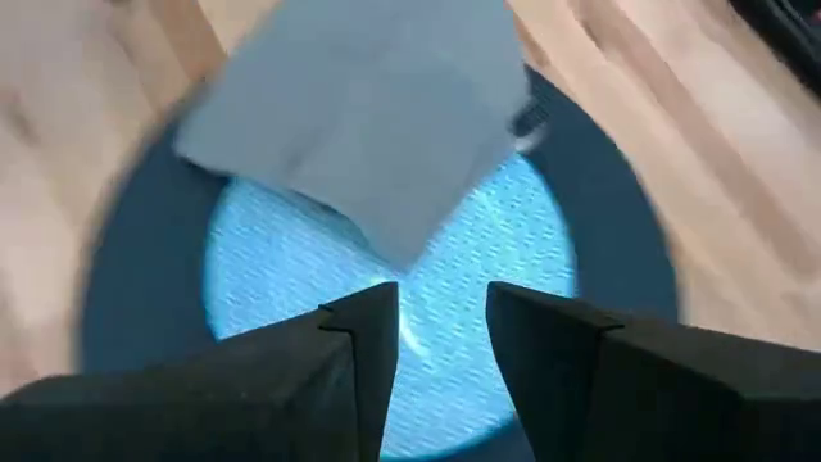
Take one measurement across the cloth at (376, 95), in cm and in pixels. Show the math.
Physical size ≈ 20.5 cm
Edge pixels: (254, 33), (502, 160)
Size in the image = sqrt((502 - 254)^2 + (160 - 33)^2) = 279 px
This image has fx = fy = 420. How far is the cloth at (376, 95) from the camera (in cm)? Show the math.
Distance from the camera = focal length * physical size / size in the image = 420 * 20.5 / 279 = 30.9 cm
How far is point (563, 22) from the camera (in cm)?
34.1
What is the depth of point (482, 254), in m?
0.266
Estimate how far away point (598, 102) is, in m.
0.322
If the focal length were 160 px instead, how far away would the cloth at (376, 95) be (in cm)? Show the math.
Distance from the camera = focal length * physical size / size in the image = 160 * 20.5 / 279 = 11.8 cm
